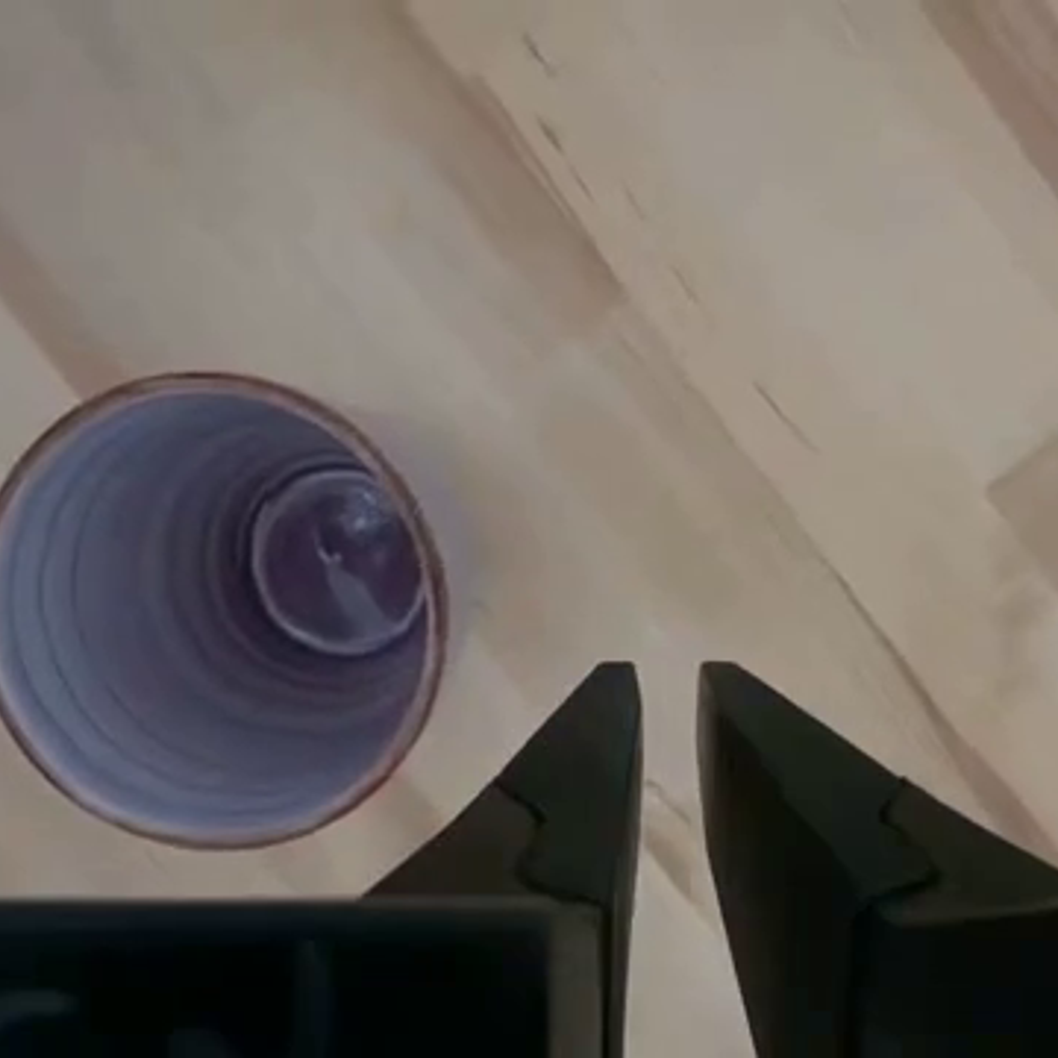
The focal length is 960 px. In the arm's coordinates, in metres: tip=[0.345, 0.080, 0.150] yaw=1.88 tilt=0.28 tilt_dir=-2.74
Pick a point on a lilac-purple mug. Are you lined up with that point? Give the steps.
Lilac-purple mug: pixel (210, 601)
Where the gripper would land: (643, 555)
Gap right in the picture ≈ -0.110 m
Gap up in the picture ≈ -0.010 m
Picture right, in the arm's axes = (cos(yaw), sin(yaw)) = (cos(1.88), sin(1.88)) = (-0.304, 0.953)
Picture up, in the arm's axes = (-sin(yaw), cos(yaw)) = (-0.953, -0.304)
Move = gap right · picture right + gap up · picture up = -0.110 · (-0.304, 0.953) + (-0.010) · (-0.953, -0.304) = (0.043, -0.102) m
Target = tip + move = (0.345, 0.080) + (0.043, -0.102) = (0.388, -0.022) m
Distance to move = √(0.043² + (-0.102)²) = 0.111 m
Lined up (within 0.02 m)? 0.111 ≥ 0.02, so no
